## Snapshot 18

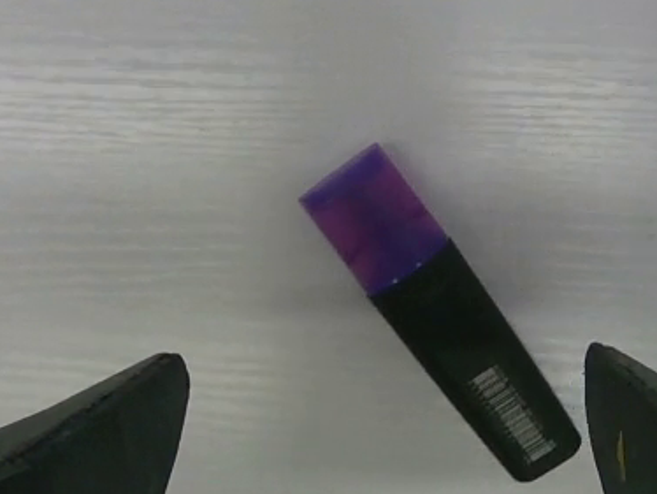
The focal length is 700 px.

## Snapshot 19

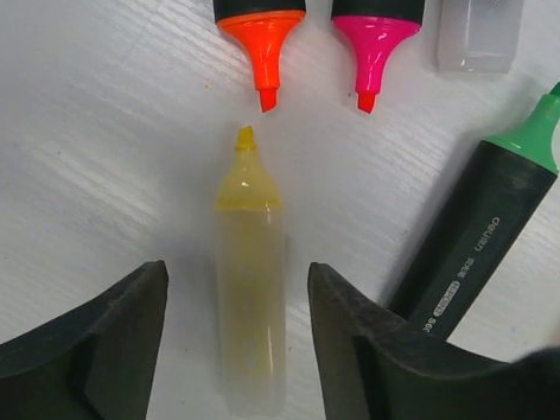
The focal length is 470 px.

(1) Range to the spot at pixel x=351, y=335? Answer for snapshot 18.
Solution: Around 20.5 cm.
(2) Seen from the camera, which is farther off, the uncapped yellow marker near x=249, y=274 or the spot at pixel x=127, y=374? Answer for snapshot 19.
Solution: The uncapped yellow marker near x=249, y=274.
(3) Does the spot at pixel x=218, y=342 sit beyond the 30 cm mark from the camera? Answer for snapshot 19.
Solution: Nope.
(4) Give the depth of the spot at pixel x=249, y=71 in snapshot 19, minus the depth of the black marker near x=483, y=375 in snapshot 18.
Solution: -3.8 cm.
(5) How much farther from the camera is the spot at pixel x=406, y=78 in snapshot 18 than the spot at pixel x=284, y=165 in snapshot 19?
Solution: 3.0 cm.
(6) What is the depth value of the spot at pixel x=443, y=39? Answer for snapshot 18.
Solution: Around 18.6 cm.
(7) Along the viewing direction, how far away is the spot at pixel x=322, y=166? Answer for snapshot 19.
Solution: Around 16.0 cm.
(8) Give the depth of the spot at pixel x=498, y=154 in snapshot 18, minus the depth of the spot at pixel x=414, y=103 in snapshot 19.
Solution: 3.2 cm.
